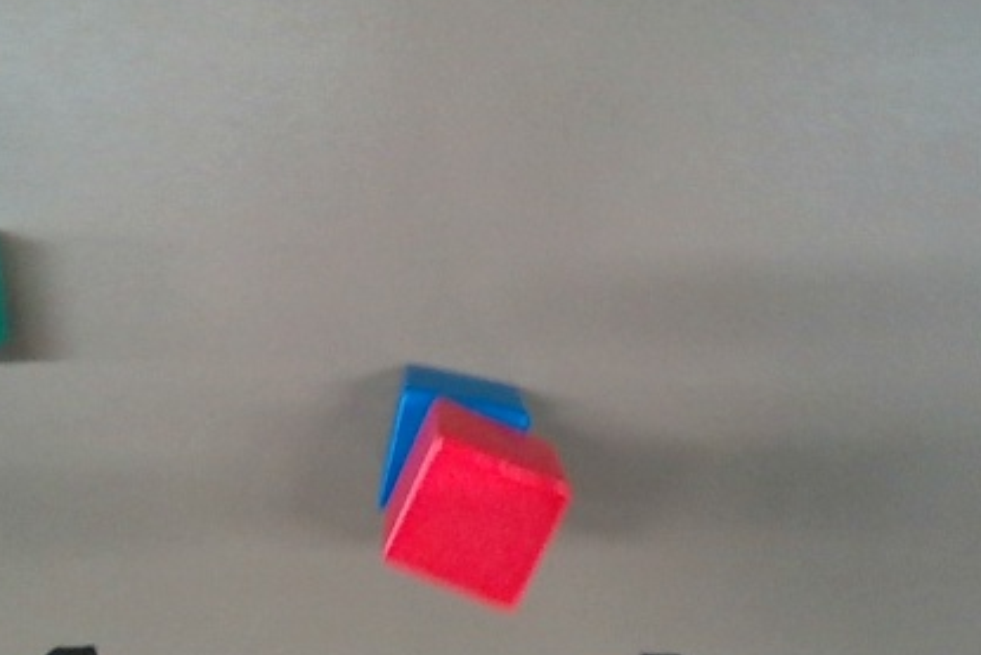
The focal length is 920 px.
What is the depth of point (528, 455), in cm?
31.1
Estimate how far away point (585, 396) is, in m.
0.393
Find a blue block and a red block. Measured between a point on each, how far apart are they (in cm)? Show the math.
Blue block: at (497, 400), depth ≈ 36.8 cm
Red block: at (483, 493), depth ≈ 29.4 cm
Offset in the image plane ≈ 2.7 cm
Depth offset = 36.8 - 29.4 = 7.4 cm
Straight-line distance = √(offset in the image plane² + depth offset²) = √(2.7² + 7.4²) = 7.9 cm
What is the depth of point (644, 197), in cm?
37.7
